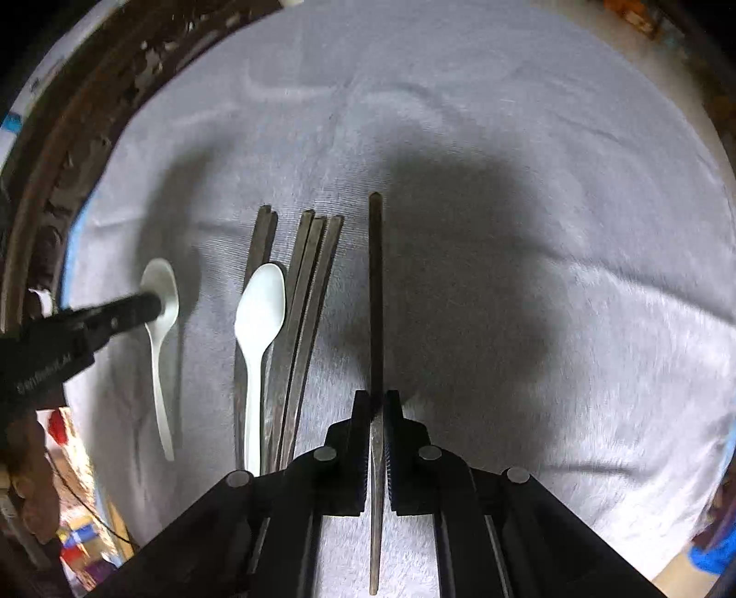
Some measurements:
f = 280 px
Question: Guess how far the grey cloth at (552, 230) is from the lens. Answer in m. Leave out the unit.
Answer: 0.115

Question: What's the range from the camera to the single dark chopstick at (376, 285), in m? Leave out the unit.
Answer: 0.133

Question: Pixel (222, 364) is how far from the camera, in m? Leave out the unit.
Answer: 0.151

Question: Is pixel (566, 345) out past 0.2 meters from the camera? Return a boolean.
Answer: False

